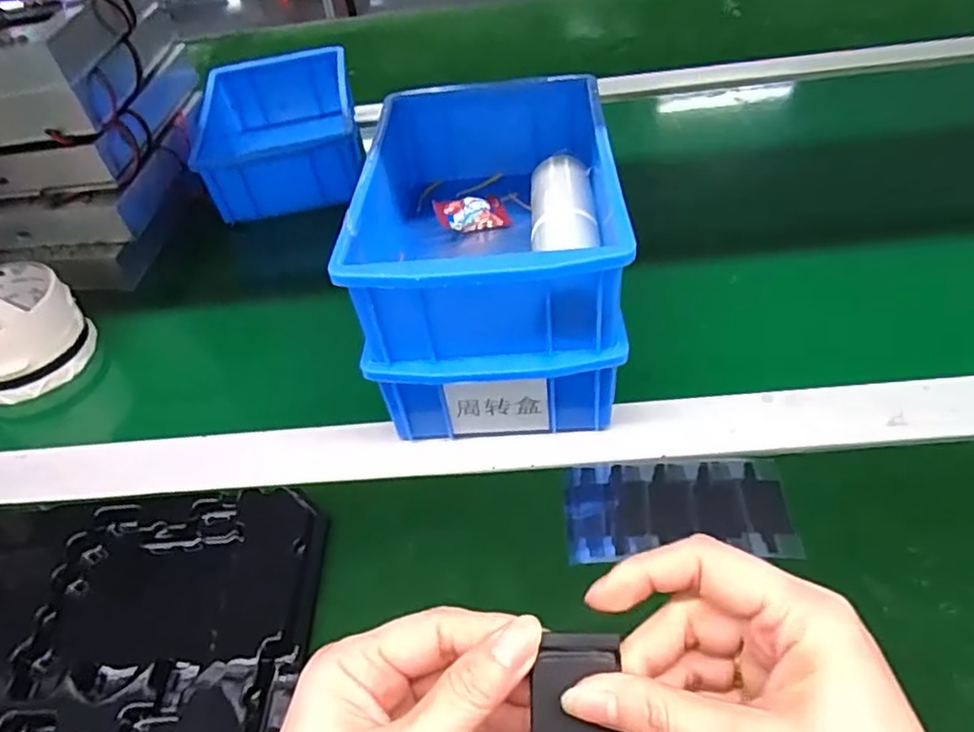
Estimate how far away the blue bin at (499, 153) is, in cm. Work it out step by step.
Endpoints: (333, 246), (636, 244)
Physical span ~ 17.3 cm
Apparent span = sqrt((636 - 333)**2 + (246 - 244)**2) = 303 px
Focal length ~ 670 px
Depth = focal length * physical span / apparent span = 670 * 17.3 / 303 = 38.3 cm
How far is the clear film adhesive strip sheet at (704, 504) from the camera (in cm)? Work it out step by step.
Endpoints: (565, 513), (788, 508)
Physical span ~ 11.2 cm
Apparent span = sqrt((788 - 565)**2 + (513 - 508)**2) = 223 px
Depth = focal length * physical span / apparent span = 670 * 11.2 / 223 = 33.7 cm
